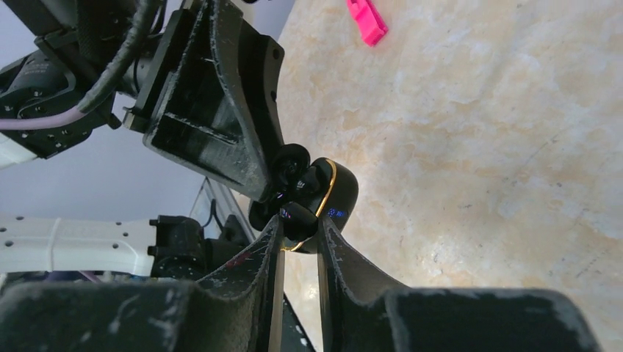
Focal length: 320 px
**Question:** what is distance of pixel [349, 270] to the camera
Tell me briefly.
**Answer:** It's roughly 8.4 cm from the lens.

**Question:** what is distance of pixel [507, 262] to the camera
Tell me briefly.
**Answer:** It's roughly 23.1 cm from the lens.

**Question:** what is distance of pixel [586, 143] to the camera
Tell me briefly.
**Answer:** It's roughly 21.1 cm from the lens.

**Question:** what is distance of pixel [522, 231] to the camera
Tell me briefly.
**Answer:** It's roughly 22.8 cm from the lens.

**Question:** what is distance of pixel [440, 336] to the camera
Tell me briefly.
**Answer:** It's roughly 3.1 cm from the lens.

**Question:** what is distance of pixel [601, 137] to the camera
Tell me briefly.
**Answer:** It's roughly 20.6 cm from the lens.

**Question:** What distance is there between pixel [601, 137] and pixel [189, 56]? Tell me briefly.
**Answer:** roughly 26.5 cm

